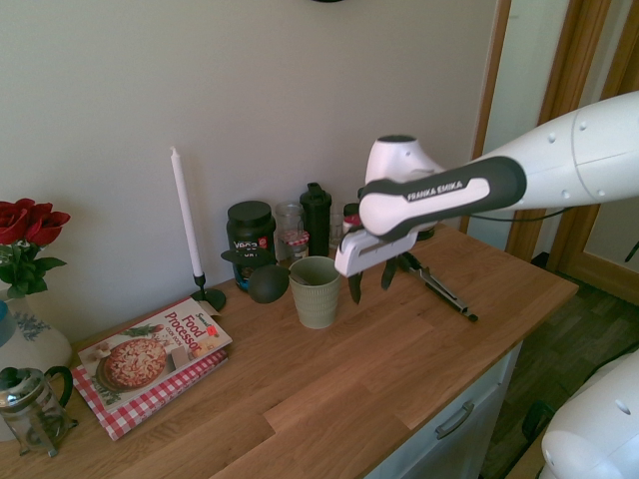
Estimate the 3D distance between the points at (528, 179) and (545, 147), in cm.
3.8
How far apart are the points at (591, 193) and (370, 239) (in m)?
0.379
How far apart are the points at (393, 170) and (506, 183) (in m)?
0.242
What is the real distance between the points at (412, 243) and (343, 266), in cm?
18.5
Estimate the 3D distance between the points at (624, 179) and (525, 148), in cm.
10.0
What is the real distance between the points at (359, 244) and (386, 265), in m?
0.152
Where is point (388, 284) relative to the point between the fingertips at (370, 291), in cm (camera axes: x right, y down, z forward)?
4.1, -1.4, 0.9
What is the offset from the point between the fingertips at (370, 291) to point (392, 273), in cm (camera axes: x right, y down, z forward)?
4.8, -4.0, -0.2
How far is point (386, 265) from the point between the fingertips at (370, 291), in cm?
6.7
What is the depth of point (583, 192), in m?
0.431
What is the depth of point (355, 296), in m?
0.832
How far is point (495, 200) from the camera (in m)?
0.467
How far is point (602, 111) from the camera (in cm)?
40.7
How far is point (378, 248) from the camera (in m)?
0.778
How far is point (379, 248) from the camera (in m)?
0.780
